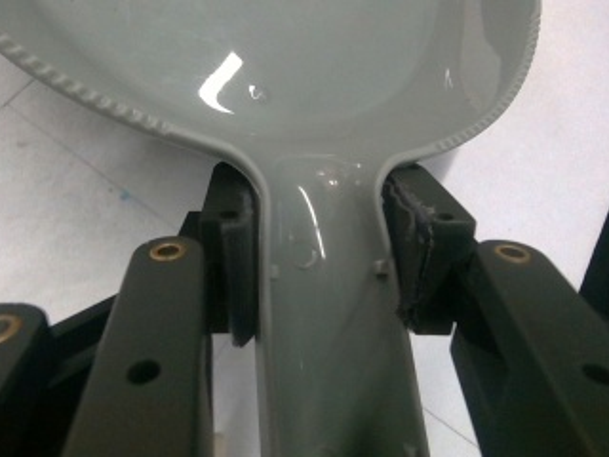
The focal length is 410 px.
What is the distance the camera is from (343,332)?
0.264ft

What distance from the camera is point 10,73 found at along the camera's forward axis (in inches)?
4.61

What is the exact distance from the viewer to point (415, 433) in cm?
7.1

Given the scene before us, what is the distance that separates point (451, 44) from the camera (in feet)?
0.443

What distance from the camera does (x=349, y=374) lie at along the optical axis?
0.077 meters

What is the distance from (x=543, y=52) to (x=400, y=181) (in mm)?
153

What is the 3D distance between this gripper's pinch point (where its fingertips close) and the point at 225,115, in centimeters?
3.4

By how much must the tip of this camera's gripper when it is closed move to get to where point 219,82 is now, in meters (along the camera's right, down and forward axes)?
(-0.024, -0.035, 0.005)

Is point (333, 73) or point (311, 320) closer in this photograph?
point (311, 320)

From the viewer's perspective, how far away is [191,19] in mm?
112

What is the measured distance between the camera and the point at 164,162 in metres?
0.126

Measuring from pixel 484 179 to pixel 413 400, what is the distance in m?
0.115

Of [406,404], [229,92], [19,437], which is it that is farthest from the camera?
[229,92]

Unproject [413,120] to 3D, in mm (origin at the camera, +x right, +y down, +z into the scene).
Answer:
(30, -30, 116)

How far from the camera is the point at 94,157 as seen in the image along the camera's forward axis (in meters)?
0.120

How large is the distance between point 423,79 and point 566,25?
12.6cm

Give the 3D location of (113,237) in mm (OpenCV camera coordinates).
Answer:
(-55, 2, 117)

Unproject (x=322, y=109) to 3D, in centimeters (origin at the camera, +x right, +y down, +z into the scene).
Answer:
(0.5, -3.5, 12.1)

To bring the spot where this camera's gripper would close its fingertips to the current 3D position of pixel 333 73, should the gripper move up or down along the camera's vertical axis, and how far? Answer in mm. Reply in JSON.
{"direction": "up", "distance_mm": 43}

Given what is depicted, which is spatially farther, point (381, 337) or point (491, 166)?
point (491, 166)

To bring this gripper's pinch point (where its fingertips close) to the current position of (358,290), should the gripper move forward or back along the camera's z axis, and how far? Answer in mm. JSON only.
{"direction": "back", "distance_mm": 24}

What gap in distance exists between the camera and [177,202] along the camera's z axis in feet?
0.410

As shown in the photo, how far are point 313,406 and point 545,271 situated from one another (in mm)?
48

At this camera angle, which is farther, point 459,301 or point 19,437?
point 459,301

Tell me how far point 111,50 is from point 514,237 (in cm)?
15.3

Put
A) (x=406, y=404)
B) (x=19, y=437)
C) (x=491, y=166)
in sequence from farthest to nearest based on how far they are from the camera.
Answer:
(x=491, y=166) → (x=406, y=404) → (x=19, y=437)
